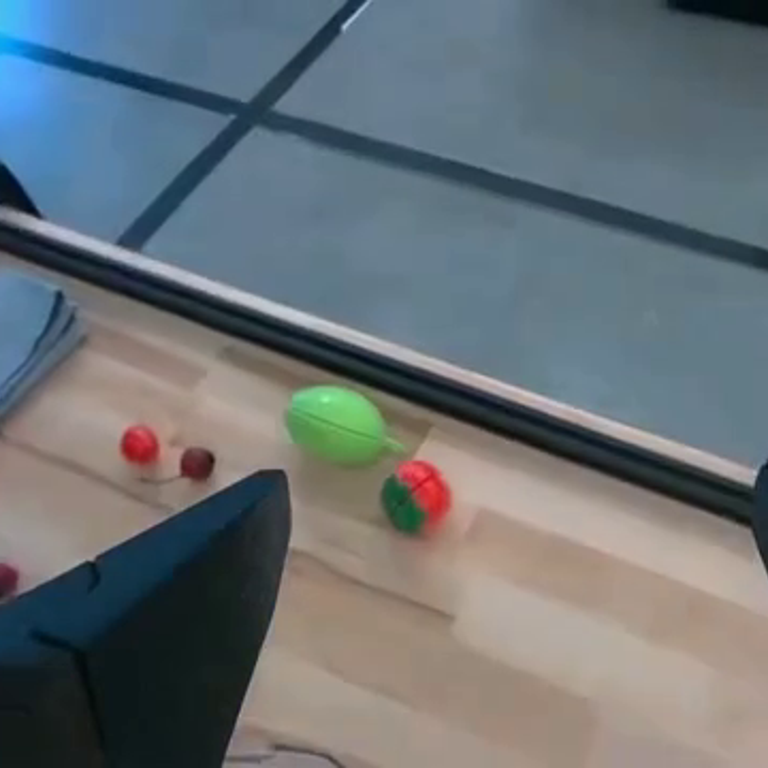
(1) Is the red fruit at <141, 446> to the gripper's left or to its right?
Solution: left
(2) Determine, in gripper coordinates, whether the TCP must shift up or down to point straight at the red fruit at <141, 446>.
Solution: down
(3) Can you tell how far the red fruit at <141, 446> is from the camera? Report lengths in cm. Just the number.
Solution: 46.4
